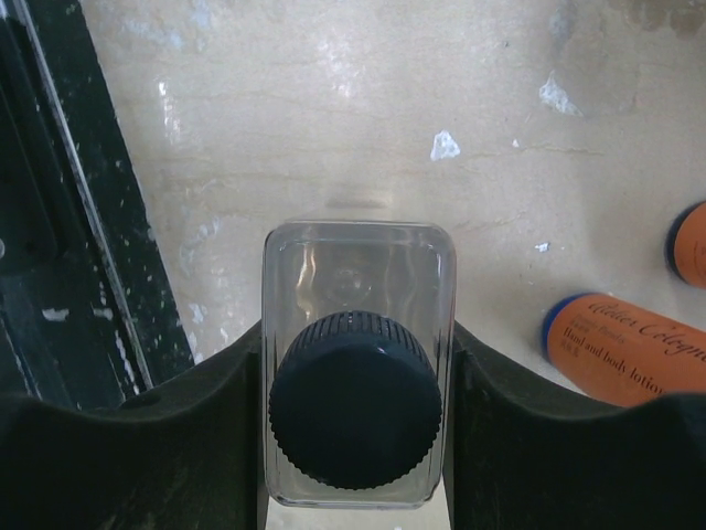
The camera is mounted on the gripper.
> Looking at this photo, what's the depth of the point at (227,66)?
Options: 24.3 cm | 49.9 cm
24.3 cm
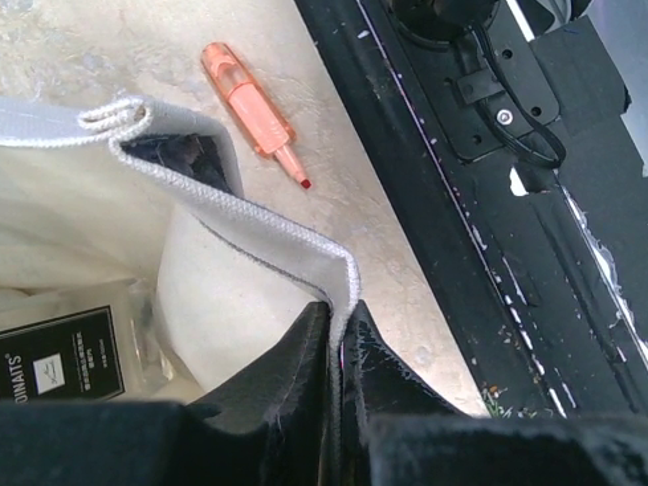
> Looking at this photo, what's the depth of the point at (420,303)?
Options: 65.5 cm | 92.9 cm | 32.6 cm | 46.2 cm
32.6 cm
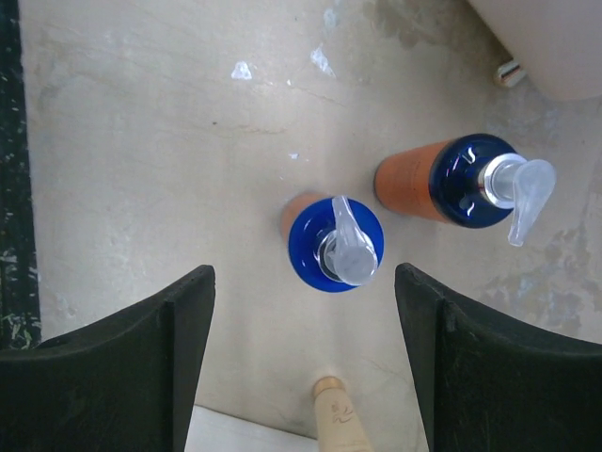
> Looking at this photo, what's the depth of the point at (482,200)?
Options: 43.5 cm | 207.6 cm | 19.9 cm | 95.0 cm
19.9 cm
